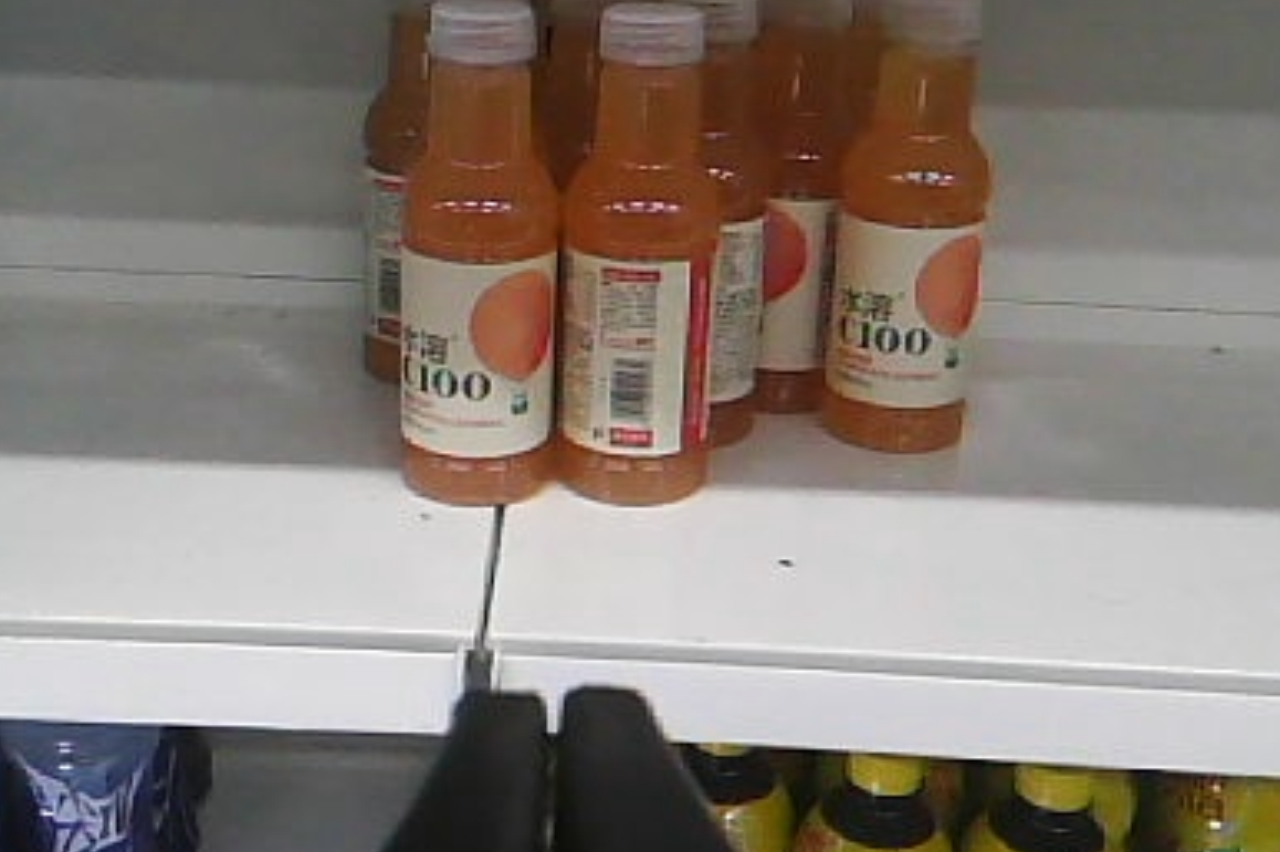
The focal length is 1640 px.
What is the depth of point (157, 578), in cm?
60.3
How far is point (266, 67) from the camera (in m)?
0.838
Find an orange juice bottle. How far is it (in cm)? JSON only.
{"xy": [479, 220], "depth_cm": 62.3}
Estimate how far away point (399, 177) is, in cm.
73.6
